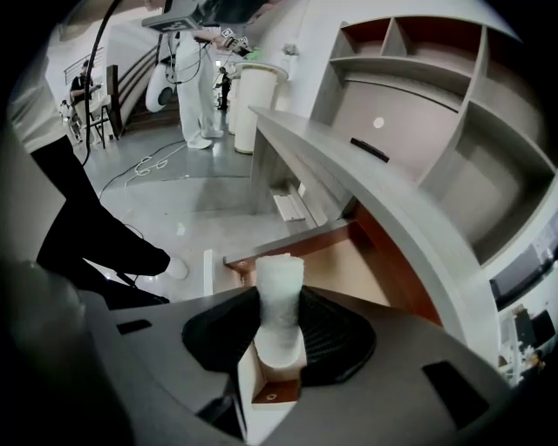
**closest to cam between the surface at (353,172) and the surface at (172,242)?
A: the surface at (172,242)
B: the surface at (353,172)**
B

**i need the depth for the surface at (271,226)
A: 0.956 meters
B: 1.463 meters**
A

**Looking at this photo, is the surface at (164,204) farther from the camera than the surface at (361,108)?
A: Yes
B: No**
A

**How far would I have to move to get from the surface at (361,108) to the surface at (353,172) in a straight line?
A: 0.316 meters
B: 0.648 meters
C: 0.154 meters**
B

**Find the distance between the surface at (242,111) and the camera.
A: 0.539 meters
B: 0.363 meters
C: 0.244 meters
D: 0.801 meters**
D

